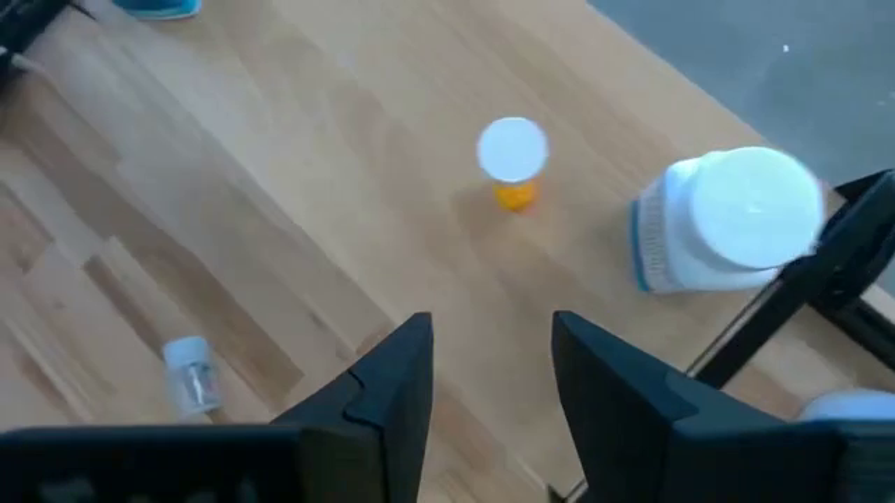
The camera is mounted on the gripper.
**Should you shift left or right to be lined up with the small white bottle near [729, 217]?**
Right.

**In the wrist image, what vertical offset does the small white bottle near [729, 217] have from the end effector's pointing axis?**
Up 1.7 centimetres.

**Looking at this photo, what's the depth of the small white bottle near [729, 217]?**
13.8 centimetres.

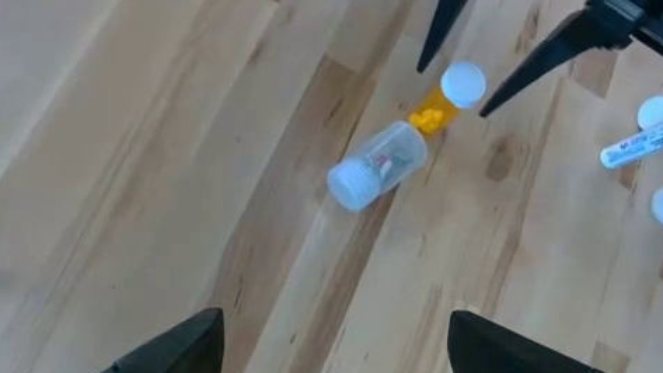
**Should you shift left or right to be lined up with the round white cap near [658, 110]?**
Right.

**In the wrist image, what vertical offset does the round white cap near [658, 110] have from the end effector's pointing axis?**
Up 4.1 centimetres.

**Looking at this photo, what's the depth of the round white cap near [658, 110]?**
35.9 centimetres.

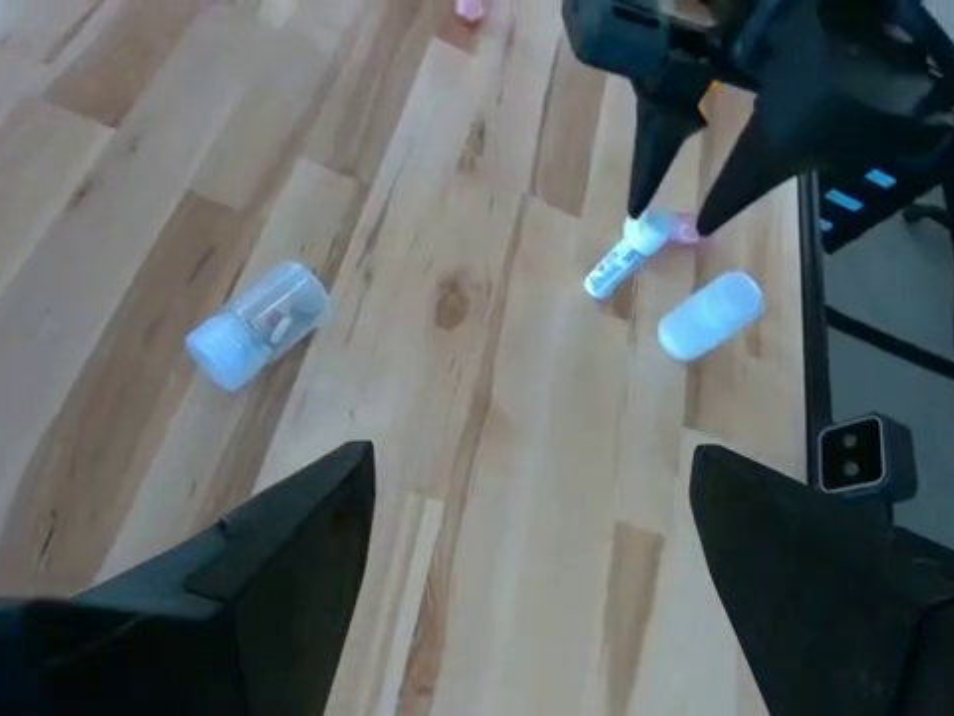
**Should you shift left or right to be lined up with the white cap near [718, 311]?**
Right.

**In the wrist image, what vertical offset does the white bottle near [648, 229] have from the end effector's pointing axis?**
Up 0.4 centimetres.

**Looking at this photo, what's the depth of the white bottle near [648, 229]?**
35.0 centimetres.

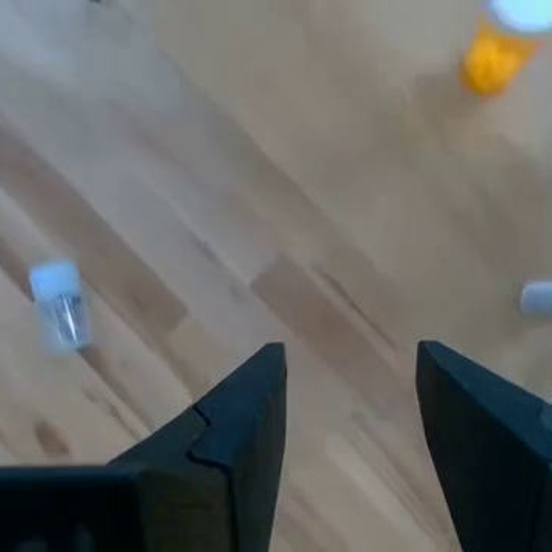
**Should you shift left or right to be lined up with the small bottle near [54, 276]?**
Left.

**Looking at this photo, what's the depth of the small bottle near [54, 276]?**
36.3 centimetres.

